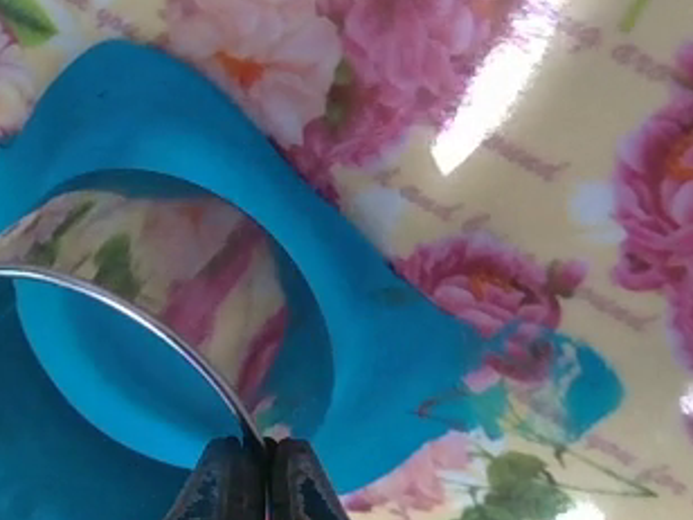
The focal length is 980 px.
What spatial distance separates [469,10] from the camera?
145mm

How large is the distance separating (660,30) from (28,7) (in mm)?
109

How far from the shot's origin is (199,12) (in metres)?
0.16

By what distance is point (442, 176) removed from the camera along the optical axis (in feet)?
0.52

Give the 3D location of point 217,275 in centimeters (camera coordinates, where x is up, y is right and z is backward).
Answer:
(-0.3, -2.0, -15.2)

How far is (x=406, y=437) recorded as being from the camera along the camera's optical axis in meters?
0.18

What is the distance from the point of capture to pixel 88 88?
176mm

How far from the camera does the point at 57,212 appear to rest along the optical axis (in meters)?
0.15

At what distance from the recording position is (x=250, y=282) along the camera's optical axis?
0.514ft

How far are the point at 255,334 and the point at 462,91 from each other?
0.05 metres

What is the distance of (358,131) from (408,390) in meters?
0.05

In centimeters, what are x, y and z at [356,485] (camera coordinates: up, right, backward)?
(-4.5, 0.2, -19.2)

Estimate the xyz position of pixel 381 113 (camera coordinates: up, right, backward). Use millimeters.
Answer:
(23, 5, -157)

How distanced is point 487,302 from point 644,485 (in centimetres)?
4.2

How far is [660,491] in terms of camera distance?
16.7 cm

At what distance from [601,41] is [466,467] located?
3.21 inches

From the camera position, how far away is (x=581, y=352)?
0.16 m
